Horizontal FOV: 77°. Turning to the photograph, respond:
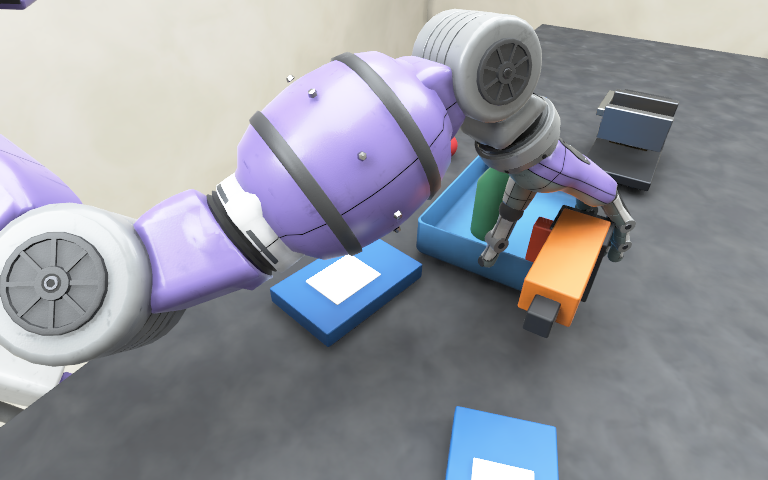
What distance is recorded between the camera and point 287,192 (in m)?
0.274

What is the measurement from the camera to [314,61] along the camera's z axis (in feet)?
7.212

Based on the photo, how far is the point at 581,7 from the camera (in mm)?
2513

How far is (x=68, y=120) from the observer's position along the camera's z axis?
136.6 centimetres

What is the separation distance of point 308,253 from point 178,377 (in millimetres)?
219

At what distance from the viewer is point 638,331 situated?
19.13 inches

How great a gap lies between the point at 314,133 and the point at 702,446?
1.281 ft

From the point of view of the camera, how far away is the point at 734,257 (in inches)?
22.81

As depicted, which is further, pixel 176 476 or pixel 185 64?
pixel 185 64

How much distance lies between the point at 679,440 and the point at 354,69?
1.260 feet

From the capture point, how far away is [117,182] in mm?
1559

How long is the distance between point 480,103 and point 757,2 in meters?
2.612

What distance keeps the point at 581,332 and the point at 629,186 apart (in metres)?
0.299

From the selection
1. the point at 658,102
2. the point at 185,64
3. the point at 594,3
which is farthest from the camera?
the point at 594,3

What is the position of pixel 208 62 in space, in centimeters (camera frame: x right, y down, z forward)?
(-61.7, -62.4, 170.6)

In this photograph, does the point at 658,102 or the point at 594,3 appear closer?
the point at 658,102

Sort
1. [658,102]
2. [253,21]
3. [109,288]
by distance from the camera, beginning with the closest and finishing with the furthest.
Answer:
1. [109,288]
2. [658,102]
3. [253,21]

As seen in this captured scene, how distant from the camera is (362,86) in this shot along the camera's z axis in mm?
277

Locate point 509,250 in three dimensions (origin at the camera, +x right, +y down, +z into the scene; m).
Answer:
(0.148, 0.012, 0.574)

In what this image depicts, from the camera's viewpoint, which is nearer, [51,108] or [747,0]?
[51,108]

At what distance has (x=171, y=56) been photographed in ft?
5.166

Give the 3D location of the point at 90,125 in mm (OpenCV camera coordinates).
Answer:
(-860, -336, 1423)

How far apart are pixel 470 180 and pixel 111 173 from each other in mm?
1309
